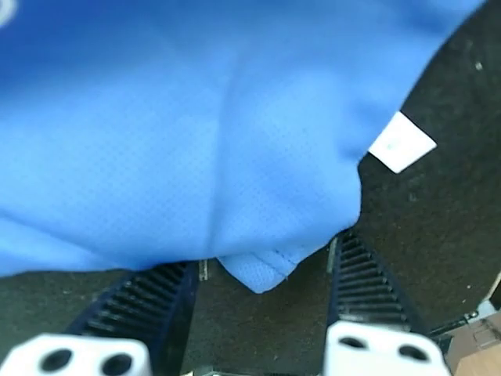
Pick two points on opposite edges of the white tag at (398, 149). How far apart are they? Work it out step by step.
Real size ≈ 1.5 cm
Endpoints: (386, 165), (417, 127)
Size in the image = √((417 − 386)² + (165 − 127)²) = 49 px
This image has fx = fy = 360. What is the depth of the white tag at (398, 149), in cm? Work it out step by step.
Depth = focal length × real size / size in the image = 360 × 1.5 / 49 = 11.0 cm
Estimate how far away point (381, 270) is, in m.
0.10
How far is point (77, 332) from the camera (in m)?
0.08
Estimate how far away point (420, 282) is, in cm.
14.0
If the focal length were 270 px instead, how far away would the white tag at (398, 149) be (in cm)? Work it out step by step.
Depth = focal length × real size / size in the image = 270 × 1.5 / 49 = 8.3 cm
